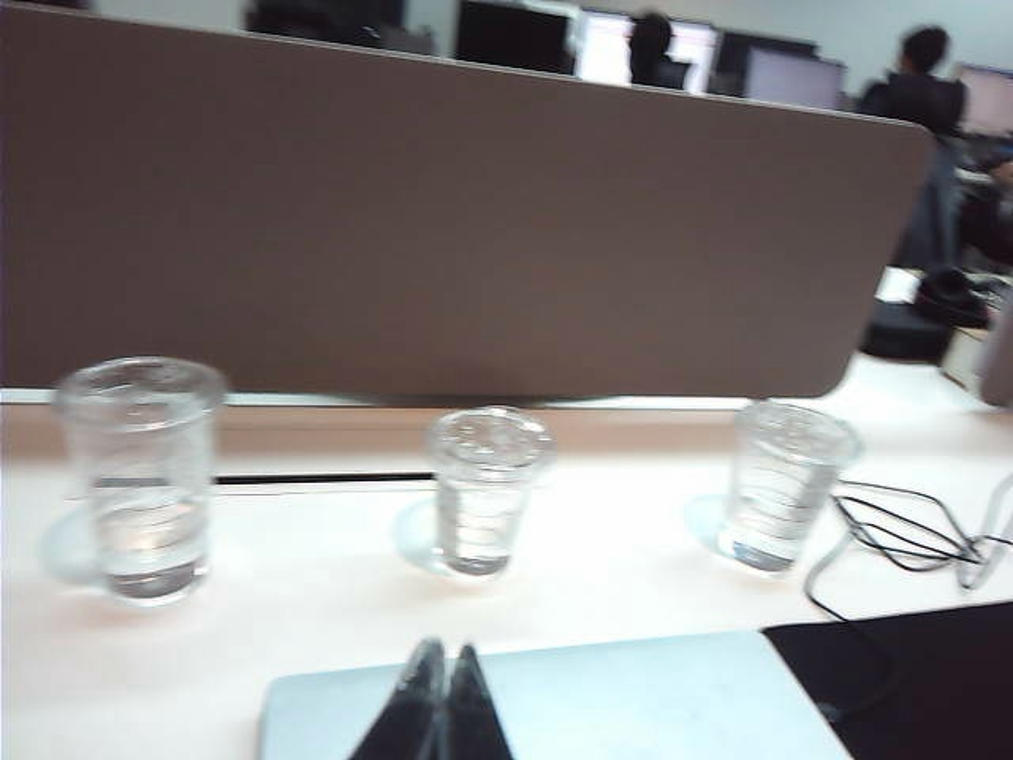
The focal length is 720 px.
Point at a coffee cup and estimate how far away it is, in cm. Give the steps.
Location: (779, 485)
Edges: (764, 570), (804, 407)
Size in the image = sqrt((804 - 764)^2 + (570 - 407)^2) = 168 px
True size: about 13.8 cm
Distance from the camera = focal length * true size / size in the image = 720 * 13.8 / 168 = 59.1 cm
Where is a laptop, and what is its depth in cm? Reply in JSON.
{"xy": [633, 699], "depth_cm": 43.7}
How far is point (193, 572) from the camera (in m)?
0.489
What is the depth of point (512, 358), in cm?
75.7
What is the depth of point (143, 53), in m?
0.555
